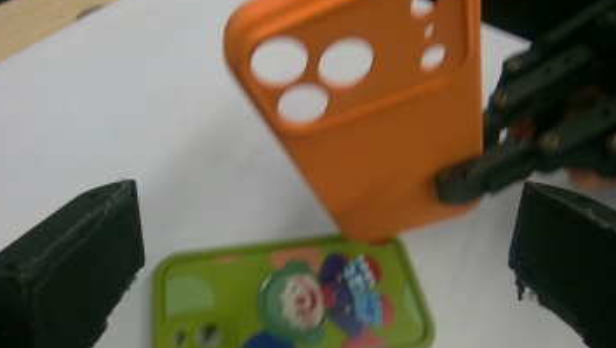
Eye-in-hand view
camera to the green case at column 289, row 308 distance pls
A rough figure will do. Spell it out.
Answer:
Twenty-one centimetres
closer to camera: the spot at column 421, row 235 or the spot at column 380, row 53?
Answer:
The spot at column 380, row 53
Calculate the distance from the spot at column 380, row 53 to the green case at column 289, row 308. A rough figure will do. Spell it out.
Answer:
Fifteen centimetres
